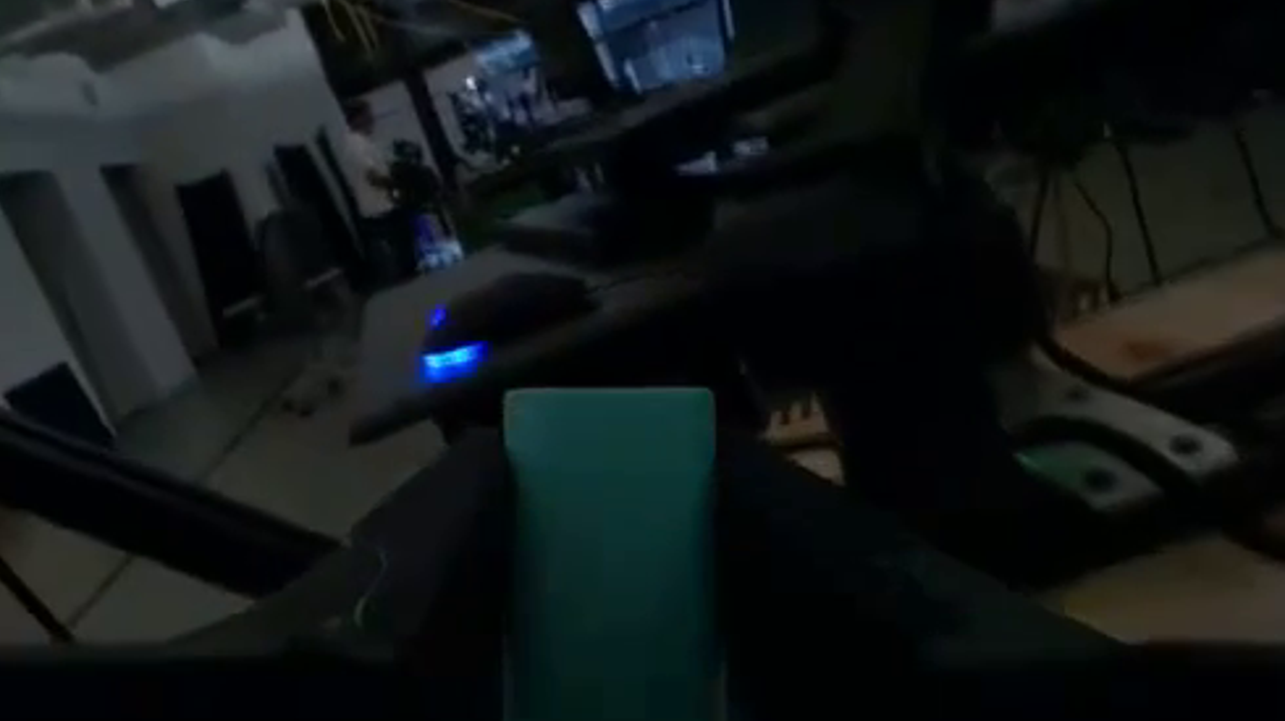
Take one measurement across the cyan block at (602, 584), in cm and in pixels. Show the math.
Actual size ≈ 2.1 cm
Edges: (515, 584), (711, 584)
Apparent size = 711 - 515 = 196 px
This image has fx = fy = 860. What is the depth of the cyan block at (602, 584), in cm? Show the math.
Distance = focal length · actual size / apparent size = 860 · 2.1 / 196 = 9.2 cm
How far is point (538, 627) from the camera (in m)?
0.091
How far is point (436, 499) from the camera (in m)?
0.082
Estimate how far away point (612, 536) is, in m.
0.093
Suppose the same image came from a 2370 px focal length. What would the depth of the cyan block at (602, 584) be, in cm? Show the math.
Distance = focal length · actual size / apparent size = 2370 · 2.1 / 196 = 25.4 cm
